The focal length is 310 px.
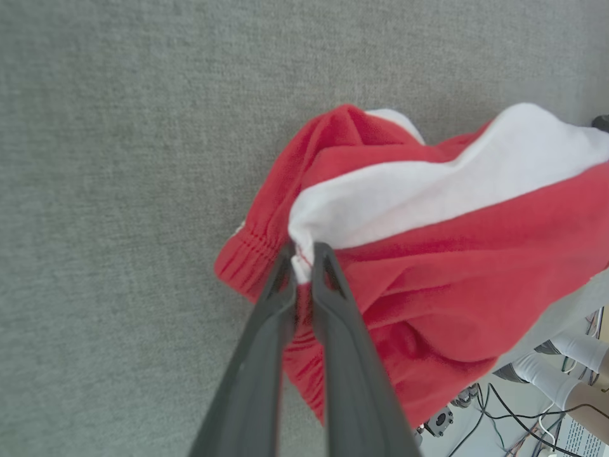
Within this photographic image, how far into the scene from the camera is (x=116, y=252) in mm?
90

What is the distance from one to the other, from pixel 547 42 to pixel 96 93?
208 millimetres

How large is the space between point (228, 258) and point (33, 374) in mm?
65

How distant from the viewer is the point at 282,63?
9.9 cm

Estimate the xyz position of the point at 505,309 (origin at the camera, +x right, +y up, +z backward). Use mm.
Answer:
(78, -32, -122)

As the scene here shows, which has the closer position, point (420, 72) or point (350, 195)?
point (350, 195)

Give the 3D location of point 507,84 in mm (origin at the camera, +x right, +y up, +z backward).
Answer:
(98, 69, -147)

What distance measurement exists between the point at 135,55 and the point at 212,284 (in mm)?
71

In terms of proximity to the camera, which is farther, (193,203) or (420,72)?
(420,72)

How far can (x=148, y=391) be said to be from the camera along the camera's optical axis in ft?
0.341

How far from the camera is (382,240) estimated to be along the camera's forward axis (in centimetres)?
10.3

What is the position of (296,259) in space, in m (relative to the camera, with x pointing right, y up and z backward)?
(-0.002, -0.009, -0.091)

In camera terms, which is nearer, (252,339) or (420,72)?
(252,339)

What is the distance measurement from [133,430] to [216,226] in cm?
7.6

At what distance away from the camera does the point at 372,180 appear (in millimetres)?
93

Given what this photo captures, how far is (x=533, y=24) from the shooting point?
0.492 ft

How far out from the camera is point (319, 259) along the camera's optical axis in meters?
0.089

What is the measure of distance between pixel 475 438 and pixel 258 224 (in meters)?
1.317

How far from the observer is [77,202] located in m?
0.083

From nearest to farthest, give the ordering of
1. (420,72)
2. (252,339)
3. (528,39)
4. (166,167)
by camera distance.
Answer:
(252,339) → (166,167) → (420,72) → (528,39)

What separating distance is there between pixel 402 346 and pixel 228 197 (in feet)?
0.274

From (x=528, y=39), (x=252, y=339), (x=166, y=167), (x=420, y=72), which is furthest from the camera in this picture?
(x=528, y=39)

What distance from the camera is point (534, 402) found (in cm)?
115.1
